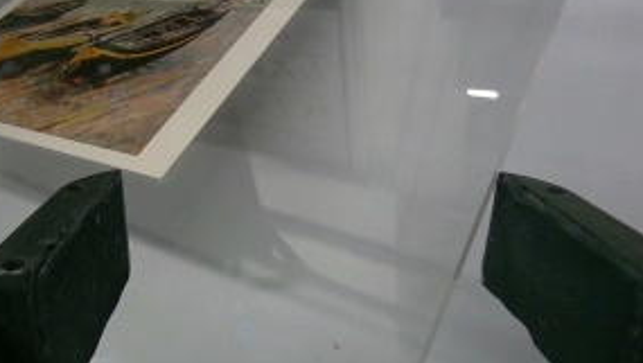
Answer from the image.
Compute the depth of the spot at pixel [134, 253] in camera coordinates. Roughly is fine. 18 centimetres
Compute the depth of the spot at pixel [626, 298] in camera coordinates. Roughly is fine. 7 centimetres
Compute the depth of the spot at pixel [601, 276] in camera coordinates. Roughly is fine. 7 centimetres
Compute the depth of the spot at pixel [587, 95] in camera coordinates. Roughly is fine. 15 centimetres
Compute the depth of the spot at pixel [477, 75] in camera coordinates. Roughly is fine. 17 centimetres
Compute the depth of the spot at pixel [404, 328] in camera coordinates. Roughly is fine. 14 centimetres
